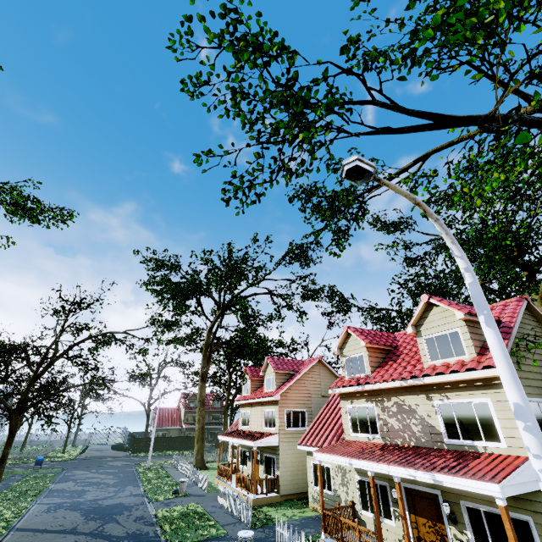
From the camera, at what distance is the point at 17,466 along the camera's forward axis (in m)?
32.7

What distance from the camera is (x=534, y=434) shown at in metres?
3.38

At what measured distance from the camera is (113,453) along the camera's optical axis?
44.1 m

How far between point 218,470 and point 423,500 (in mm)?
18926

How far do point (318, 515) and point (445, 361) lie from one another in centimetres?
1216

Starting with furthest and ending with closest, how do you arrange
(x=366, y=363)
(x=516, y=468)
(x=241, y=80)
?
(x=366, y=363), (x=516, y=468), (x=241, y=80)

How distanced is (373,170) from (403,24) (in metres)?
8.57

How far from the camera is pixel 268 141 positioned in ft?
24.1

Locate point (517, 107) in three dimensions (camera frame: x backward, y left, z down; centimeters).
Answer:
(-290, -264, -175)

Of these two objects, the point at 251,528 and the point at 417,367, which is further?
the point at 251,528

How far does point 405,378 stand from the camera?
11.4m

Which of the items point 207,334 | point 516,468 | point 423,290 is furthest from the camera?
point 207,334

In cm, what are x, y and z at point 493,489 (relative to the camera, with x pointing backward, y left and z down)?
(-683, -560, 552)

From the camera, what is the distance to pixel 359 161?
4.11 meters

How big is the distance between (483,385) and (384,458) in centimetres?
444

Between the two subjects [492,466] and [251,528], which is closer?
[492,466]

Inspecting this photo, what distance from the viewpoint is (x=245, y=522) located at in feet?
47.7

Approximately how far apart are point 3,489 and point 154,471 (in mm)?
12323

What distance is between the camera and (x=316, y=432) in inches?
695

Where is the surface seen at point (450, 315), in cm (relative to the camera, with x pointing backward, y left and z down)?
(-1064, -707, 175)

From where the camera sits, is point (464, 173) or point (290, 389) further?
point (290, 389)

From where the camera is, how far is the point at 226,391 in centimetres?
4175

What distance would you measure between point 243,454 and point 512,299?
23267mm
